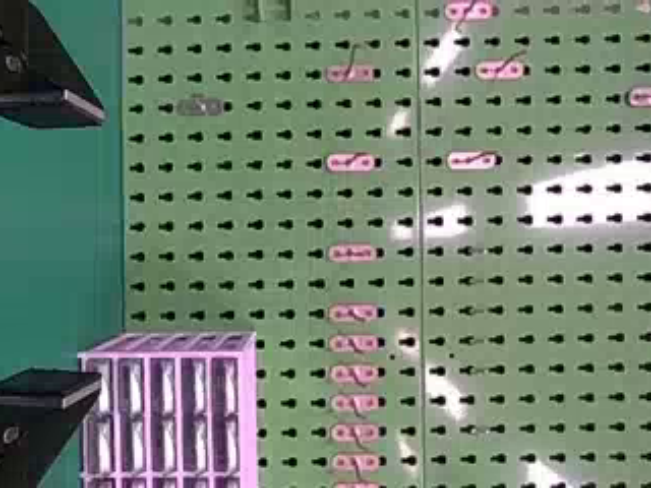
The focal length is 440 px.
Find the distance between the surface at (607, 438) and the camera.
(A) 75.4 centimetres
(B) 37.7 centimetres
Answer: (A)
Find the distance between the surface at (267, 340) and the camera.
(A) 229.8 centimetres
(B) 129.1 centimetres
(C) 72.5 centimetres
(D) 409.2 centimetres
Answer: (C)
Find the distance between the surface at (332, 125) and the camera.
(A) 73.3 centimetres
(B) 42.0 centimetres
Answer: (A)
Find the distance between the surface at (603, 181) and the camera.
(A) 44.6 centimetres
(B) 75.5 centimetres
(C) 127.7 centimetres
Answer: (B)
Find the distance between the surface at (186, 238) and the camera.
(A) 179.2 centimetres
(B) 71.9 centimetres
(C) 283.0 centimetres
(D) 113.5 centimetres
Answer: (B)
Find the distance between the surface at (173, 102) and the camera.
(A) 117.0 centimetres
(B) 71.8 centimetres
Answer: (B)
